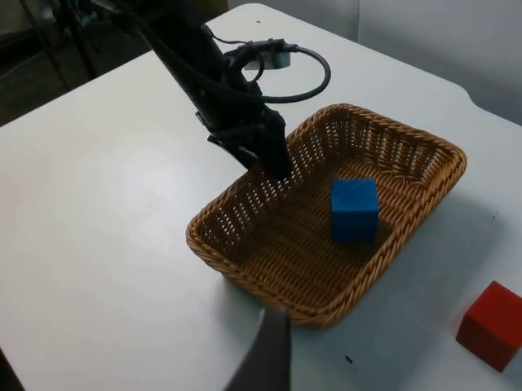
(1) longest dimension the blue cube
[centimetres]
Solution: approx. 7 centimeters
